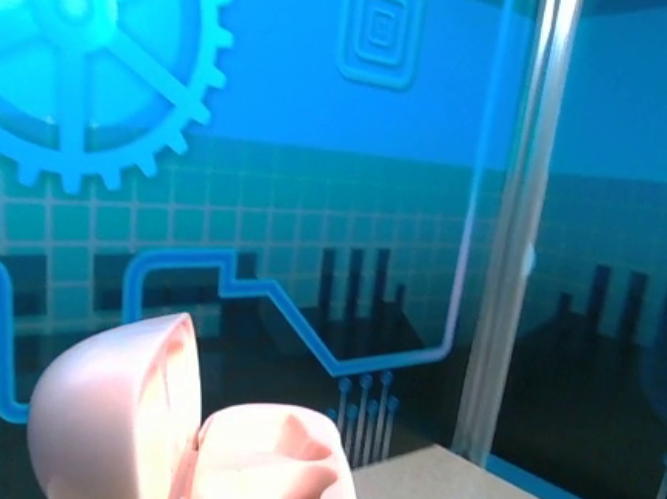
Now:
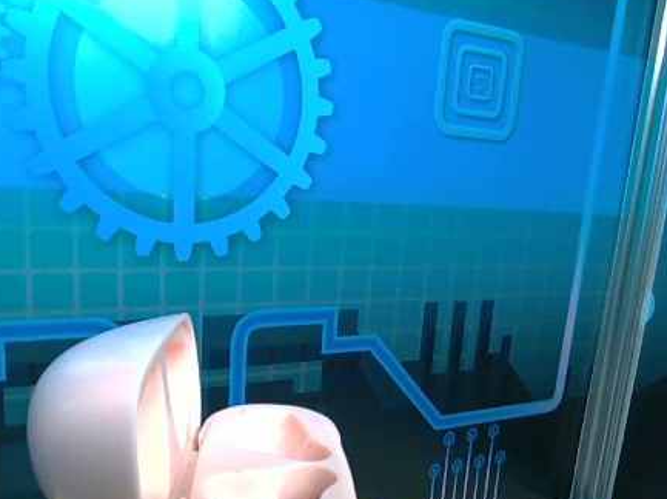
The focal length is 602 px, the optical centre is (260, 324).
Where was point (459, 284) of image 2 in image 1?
[357, 231]
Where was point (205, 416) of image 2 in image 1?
hidden
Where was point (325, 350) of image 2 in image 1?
[223, 293]
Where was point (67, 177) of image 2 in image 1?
out of view
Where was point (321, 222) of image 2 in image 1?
[219, 160]
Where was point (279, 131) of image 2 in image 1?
[176, 60]
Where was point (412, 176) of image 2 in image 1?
[312, 118]
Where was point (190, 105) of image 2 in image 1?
[78, 22]
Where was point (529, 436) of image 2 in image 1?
[419, 383]
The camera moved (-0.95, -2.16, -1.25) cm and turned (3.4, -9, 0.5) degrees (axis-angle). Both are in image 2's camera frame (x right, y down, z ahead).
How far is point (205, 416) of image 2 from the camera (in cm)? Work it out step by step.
In image 1: hidden, so can't triangulate
Estimated depth ≈ 58.0 cm
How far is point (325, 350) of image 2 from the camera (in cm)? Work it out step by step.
In image 1: (223, 293)
Lens distortion: small
Without the rotation = (223, 293) rotated by (-3.4, 9, -0.5) degrees = (318, 329)
Disparity in y = 329 − 350 = -21 px
Pixels from centre = 329 − 324 = 5 px
Depth = (focal length × move down − pixels from centre × move ahead) / disparity = (602 × (-2.16) − 5 × (-1.25)) / (-21) = (-1300.32 − (-6.25)) / (-21) = -1294.07 / (-21) = 61.6 cm
